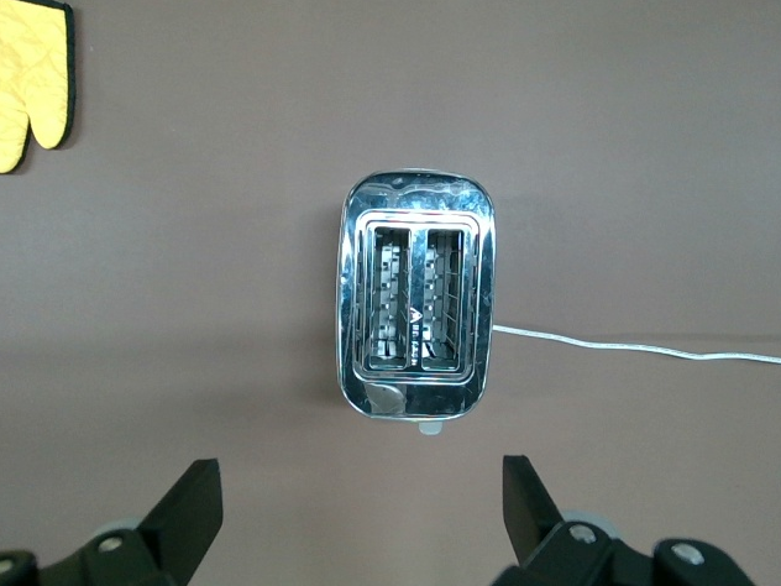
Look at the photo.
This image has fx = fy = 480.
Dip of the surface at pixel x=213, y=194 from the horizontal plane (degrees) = 0 deg
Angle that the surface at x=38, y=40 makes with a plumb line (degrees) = 88 deg
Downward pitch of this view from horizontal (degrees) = 86 deg
